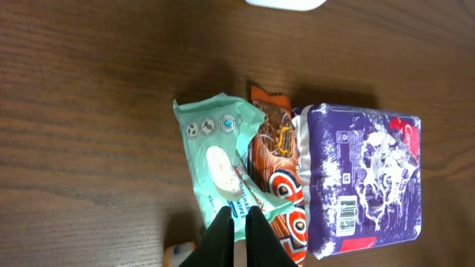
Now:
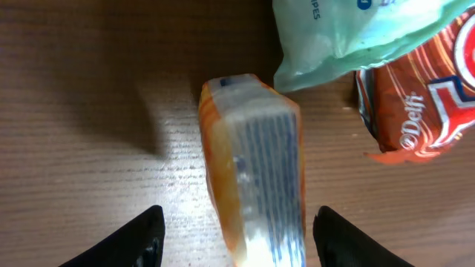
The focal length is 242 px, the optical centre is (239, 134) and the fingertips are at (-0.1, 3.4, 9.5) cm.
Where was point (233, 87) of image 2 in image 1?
[179, 257]
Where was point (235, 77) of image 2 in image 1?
[182, 246]
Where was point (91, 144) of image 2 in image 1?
out of view
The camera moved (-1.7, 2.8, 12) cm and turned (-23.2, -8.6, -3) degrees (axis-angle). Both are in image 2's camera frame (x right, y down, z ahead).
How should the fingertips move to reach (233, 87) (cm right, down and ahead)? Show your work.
Same point in image 1: (179, 257)
Lens distortion: small
Corrected for the turn = (179, 257) rotated by (23.2, 8.6, 3) degrees = (218, 146)
Parallax in y = 146 - 87 = 59 px
Pixels from centre = 146 - 134 = 12 px
Depth = (focal length × move down - pixels from centre × move ahead) / parallax = (242 × 2.8 - 12 × 12) / 59 = (677.6 - 144) / 59 = 533.6 / 59 = 9.0 cm
Right of the camera = (x - centre x) × depth / focal length = (233 - 239) × 9.0 / 242 = -0.2 cm
Down from the camera = (y - centre y) × depth / focal length = (87 - 134) × 9.0 / 242 = -1.7 cm
Offset = (right, down, depth) - fingertips = (-0.2, -1.7, 9.0) - (-0.1, 3.4, 9.5) = (-0.1, -5.1, -0.5) cm
Would the fingertips close on that exact spot? no
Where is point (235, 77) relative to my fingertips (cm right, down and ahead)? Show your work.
Same point in image 1: (182, 246)
Lens distortion: small
Corrected for the turn = (182, 246) rotated by (23.2, 8.6, 3) degrees = (220, 138)
Parallax in y = 138 - 77 = 61 px
Pixels from centre = 138 - 134 = 4 px
Depth = (focal length × move down - pixels from centre × move ahead) / parallax = (242 × 2.8 - 4 × 12) / 61 = (677.6 - 48) / 61 = 629.6 / 61 = 10.3 cm
Right of the camera = (x - centre x) × depth / focal length = (235 - 239) × 10.3 / 242 = -0.2 cm
Down from the camera = (y - centre y) × depth / focal length = (77 - 134) × 10.3 / 242 = -2.4 cm
Offset = (right, down, depth) - fingertips = (-0.2, -2.4, 10.3) - (-0.1, 3.4, 9.5) = (-0.1, -5.8, 0.8) cm
Would the fingertips close on that exact spot? no
